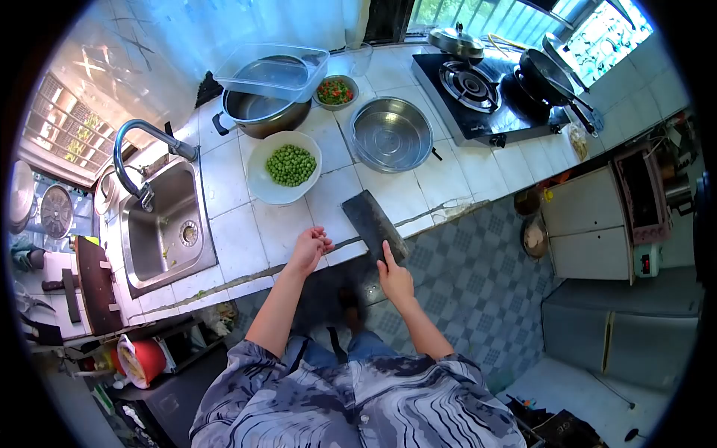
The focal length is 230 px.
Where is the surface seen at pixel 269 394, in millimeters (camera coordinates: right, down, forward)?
(-127, 223, 236)

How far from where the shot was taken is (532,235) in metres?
1.359

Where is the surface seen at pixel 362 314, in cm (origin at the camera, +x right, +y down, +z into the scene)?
(-0.2, 47.6, 125.4)

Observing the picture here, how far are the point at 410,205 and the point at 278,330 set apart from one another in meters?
0.446

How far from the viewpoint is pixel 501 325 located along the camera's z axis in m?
1.339

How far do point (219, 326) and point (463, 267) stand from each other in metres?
1.545

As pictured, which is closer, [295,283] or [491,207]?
[295,283]

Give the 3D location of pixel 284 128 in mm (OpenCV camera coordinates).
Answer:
(-216, -283, 566)

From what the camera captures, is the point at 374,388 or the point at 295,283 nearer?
the point at 374,388

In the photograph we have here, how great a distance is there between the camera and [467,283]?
136.0cm

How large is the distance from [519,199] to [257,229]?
1.691 m

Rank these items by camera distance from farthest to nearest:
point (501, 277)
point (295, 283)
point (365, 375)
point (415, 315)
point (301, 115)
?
1. point (501, 277)
2. point (301, 115)
3. point (415, 315)
4. point (295, 283)
5. point (365, 375)

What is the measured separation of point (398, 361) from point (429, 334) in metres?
0.110

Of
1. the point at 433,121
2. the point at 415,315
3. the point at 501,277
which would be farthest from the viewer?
the point at 501,277

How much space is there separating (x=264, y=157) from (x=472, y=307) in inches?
57.38

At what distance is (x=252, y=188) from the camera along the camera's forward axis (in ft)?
1.707

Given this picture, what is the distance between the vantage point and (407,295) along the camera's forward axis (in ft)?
1.664

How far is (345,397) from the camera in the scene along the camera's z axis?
0.295m

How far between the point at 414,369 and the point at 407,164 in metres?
0.512

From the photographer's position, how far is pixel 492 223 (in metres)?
1.452

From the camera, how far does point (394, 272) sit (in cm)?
53.2

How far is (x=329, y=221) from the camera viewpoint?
1.946 ft

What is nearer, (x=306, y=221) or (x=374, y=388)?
(x=374, y=388)
